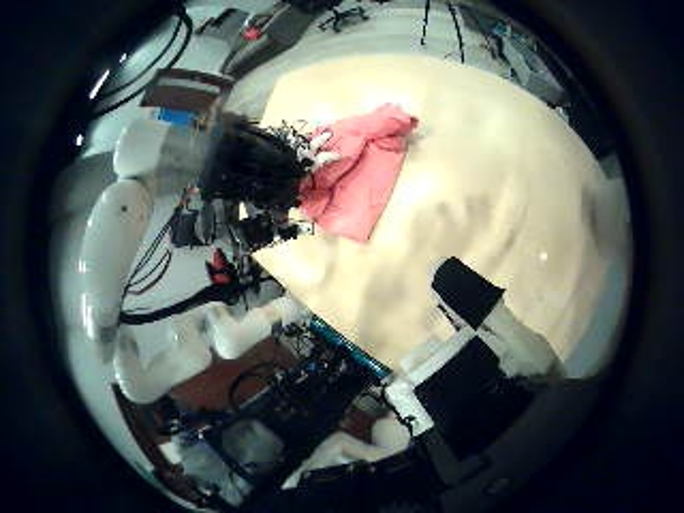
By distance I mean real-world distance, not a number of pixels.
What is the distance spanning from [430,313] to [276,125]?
2.337 ft

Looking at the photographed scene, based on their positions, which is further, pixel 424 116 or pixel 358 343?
pixel 358 343

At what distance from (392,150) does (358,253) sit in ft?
0.739

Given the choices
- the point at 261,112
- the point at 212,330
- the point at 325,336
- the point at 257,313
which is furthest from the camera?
the point at 261,112

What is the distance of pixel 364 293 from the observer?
36.9cm

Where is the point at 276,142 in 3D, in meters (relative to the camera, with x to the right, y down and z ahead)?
(-0.089, -0.164, 0.203)

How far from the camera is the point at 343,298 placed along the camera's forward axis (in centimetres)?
40.5

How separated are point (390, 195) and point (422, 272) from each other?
0.537 feet

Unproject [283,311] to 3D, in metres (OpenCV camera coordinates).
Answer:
(-0.163, 0.182, 0.465)

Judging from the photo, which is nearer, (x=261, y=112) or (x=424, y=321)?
(x=424, y=321)

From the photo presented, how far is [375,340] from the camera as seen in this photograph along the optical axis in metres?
0.371

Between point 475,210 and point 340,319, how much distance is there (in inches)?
15.73

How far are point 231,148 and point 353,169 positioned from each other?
23.8 cm

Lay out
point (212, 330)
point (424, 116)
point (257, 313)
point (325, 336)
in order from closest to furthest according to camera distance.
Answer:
point (424, 116), point (212, 330), point (257, 313), point (325, 336)

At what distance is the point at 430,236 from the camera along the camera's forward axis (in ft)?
0.894

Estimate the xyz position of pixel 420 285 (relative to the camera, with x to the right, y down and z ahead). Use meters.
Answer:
(0.168, 0.067, 0.296)

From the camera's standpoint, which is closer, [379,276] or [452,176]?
[452,176]

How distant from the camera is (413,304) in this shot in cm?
30.8

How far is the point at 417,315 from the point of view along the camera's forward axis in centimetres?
30.5

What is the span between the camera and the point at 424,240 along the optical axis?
28.0 centimetres

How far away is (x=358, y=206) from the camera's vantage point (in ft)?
1.024

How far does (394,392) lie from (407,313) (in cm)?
24.9

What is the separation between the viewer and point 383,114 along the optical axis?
0.733ft
